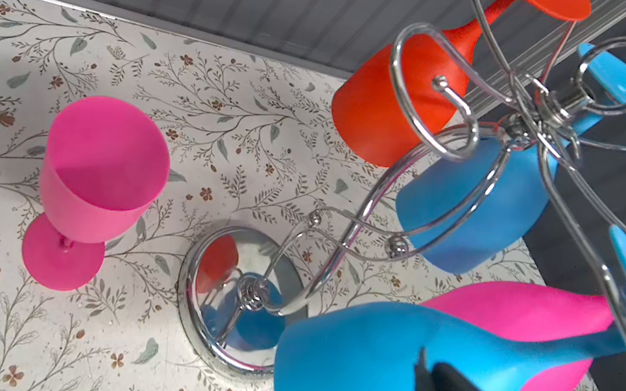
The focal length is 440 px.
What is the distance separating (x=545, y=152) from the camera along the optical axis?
0.793 ft

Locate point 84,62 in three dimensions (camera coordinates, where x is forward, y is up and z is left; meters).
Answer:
(0.462, 0.147, 0.270)

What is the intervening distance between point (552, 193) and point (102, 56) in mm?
468

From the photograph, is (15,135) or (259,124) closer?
(15,135)

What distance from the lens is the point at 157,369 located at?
386 mm

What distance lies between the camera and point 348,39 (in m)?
0.760

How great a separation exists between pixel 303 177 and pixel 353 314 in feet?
1.221

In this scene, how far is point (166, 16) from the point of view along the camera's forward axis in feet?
1.974

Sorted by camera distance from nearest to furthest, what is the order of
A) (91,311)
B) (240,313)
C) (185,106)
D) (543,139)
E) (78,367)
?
(543,139), (78,367), (91,311), (240,313), (185,106)

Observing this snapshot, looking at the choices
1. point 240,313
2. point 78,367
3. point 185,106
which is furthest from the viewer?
point 185,106

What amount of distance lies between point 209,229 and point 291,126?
0.727 feet

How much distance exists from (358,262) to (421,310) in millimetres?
359

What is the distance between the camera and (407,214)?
0.400 m

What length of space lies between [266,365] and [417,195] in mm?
204

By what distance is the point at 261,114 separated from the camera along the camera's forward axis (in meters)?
0.611

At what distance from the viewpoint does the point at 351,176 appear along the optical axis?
67.2cm

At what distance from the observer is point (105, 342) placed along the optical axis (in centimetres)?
36.6

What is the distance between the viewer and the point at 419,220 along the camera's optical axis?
0.390 metres

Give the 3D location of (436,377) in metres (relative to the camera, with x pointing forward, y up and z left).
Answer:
(0.103, -0.034, -0.023)

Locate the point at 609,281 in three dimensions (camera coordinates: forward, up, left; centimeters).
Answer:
(18.1, -2.5, -9.6)

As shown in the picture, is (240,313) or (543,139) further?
(240,313)

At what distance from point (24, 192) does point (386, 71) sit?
338mm
